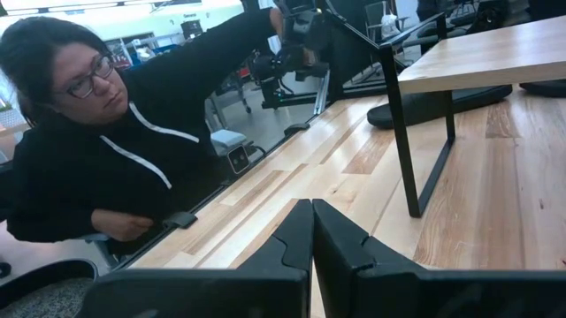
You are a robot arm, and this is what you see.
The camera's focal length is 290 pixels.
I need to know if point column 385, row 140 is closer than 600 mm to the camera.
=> yep
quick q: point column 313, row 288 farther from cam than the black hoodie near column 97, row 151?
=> nope
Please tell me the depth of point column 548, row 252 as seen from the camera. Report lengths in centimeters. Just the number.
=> 22.5
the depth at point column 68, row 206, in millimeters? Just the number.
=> 468
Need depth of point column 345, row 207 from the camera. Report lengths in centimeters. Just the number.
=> 35.5
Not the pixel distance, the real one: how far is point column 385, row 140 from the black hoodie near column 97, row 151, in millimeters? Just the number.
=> 486
